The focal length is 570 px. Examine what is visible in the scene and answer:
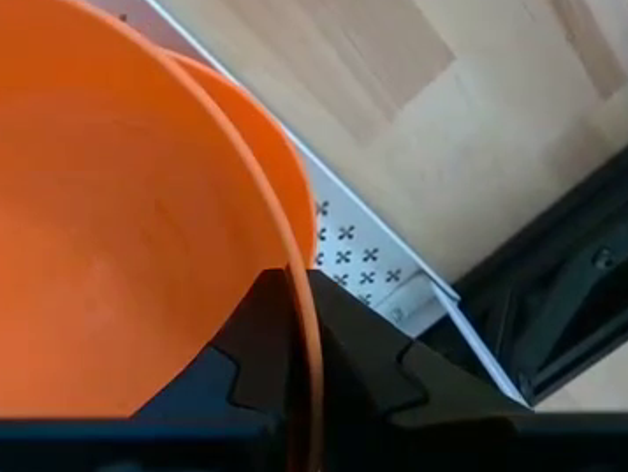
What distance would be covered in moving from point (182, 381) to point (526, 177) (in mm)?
196

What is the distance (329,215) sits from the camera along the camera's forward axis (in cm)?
21.2

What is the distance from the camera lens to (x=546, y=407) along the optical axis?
0.996ft

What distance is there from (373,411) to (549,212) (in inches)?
7.80

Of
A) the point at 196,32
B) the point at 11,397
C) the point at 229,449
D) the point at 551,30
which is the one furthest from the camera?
the point at 551,30

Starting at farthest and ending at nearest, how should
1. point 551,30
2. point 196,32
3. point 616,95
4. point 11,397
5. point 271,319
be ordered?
point 616,95
point 551,30
point 196,32
point 11,397
point 271,319

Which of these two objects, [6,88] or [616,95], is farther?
[616,95]

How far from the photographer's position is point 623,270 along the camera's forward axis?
248 millimetres

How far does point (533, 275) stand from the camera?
0.767 ft

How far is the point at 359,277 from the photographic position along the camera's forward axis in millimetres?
231

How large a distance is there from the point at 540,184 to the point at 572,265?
0.033 meters

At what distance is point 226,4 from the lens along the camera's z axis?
166mm

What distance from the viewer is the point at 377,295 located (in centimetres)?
23.9

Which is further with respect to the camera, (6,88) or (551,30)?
(551,30)

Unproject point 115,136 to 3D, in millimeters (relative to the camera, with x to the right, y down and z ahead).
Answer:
(-46, -23, 127)

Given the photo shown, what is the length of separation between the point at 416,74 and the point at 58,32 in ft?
0.417

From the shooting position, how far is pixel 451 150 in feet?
0.706

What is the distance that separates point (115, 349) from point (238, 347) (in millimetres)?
85

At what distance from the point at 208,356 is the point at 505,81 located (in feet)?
0.560

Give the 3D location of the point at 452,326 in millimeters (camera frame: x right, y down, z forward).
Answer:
(55, 36, 241)

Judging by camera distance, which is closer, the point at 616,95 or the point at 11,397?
the point at 11,397

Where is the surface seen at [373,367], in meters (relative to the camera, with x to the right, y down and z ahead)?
(0.007, 0.016, 0.072)

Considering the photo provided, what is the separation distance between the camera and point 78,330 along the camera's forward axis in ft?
0.480
